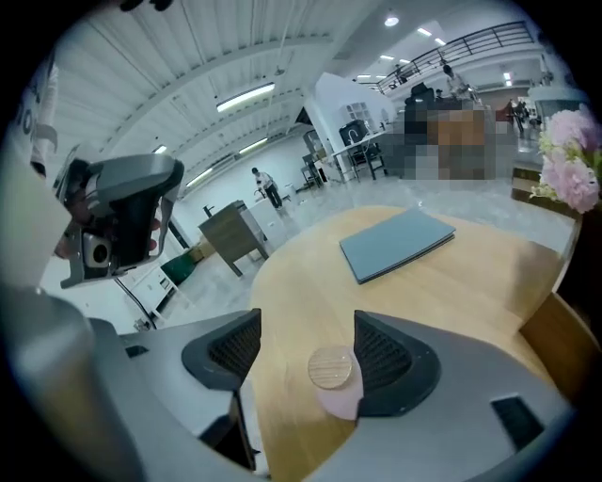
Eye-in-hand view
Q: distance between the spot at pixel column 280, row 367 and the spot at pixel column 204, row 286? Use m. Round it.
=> My estimate is 2.5 metres.
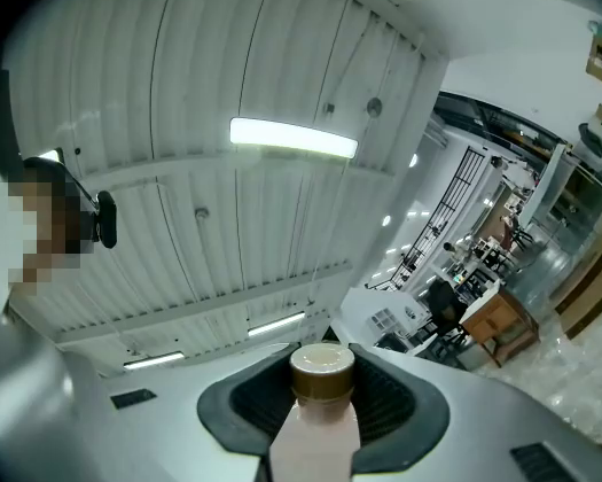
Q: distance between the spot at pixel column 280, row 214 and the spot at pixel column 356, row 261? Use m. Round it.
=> My estimate is 1.9 metres.
